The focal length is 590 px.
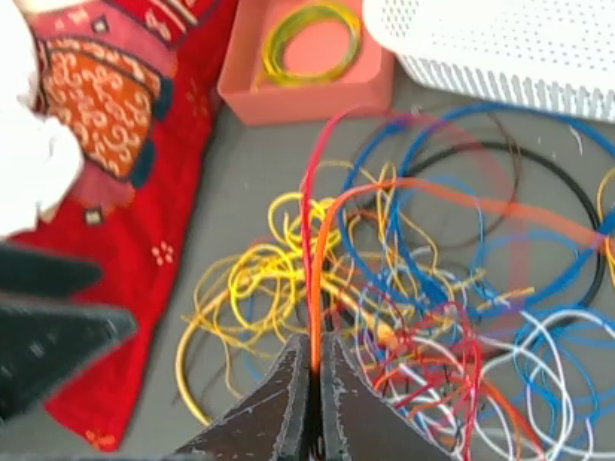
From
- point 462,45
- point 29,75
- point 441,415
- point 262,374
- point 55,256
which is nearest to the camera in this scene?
point 55,256

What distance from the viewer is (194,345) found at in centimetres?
58.7

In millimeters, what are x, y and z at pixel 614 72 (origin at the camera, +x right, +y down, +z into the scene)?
(297, -153, 558)

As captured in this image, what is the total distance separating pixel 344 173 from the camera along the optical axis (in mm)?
617

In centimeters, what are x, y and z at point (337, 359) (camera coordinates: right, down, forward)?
(0.6, 2.7, 11.9)

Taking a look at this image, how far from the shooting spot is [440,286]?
519 mm

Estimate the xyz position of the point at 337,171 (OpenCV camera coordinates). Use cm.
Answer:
(3.2, -6.1, 62.1)

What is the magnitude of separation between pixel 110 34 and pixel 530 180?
1.452 ft

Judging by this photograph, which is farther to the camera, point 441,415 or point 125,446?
point 125,446

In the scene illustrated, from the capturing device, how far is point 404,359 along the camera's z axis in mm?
497

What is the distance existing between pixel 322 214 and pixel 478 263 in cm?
16.4

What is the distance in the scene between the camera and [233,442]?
79mm

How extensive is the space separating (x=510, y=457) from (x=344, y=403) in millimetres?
405

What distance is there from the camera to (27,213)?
56.0 cm

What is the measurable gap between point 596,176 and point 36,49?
1.844ft

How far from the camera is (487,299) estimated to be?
50.2 cm

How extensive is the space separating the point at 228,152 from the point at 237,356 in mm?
245

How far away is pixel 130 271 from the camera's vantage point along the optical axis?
0.60 meters

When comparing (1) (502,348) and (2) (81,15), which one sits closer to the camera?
(1) (502,348)

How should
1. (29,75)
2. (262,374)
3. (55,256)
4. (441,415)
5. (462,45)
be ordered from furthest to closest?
(462,45) > (29,75) > (262,374) > (441,415) > (55,256)

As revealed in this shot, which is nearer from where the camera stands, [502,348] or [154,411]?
[502,348]

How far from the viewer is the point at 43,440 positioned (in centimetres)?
59.9

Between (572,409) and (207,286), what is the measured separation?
36.5 cm
